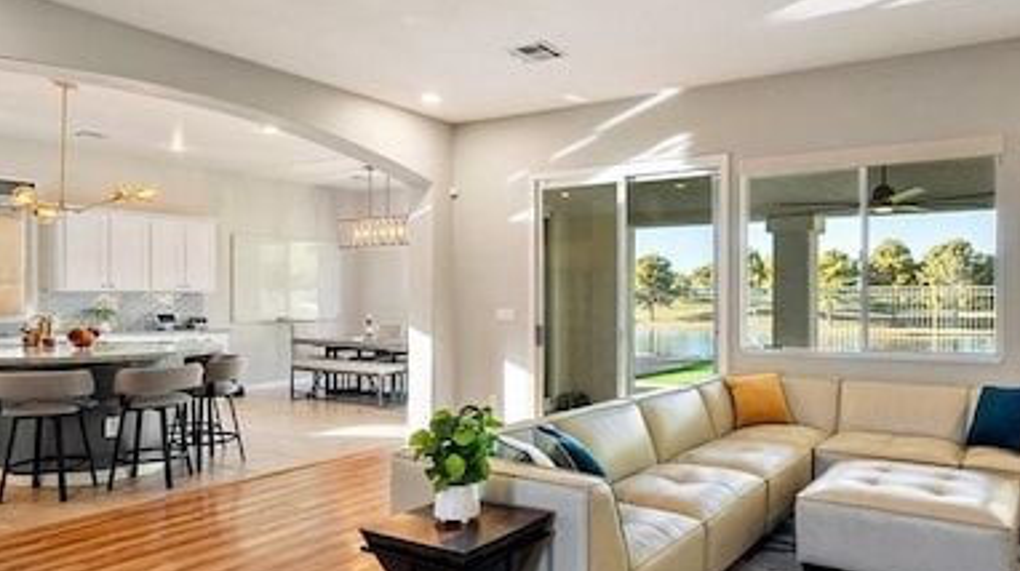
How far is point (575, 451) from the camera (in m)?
3.07
